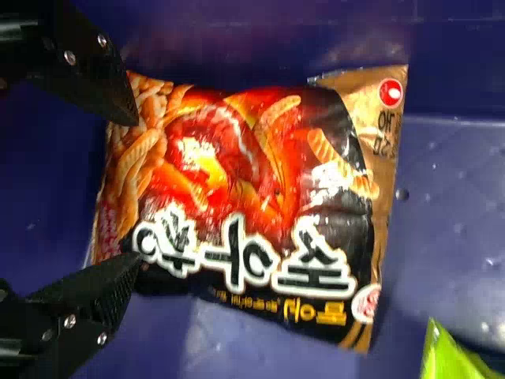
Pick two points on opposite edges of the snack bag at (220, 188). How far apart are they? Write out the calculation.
Real size ≈ 18.8 cm
Edge pixels: (105, 173), (390, 210)
Size in the image = √((390 - 105)² + (210 - 173)²) = 287 px
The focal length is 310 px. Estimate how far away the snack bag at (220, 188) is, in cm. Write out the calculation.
Depth = focal length × real size / size in the image = 310 × 18.8 / 287 = 20.3 cm
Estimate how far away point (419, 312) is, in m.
0.197
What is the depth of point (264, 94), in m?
0.195
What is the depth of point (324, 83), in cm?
19.0
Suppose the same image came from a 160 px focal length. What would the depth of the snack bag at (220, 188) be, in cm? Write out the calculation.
Depth = focal length × real size / size in the image = 160 × 18.8 / 287 = 10.5 cm
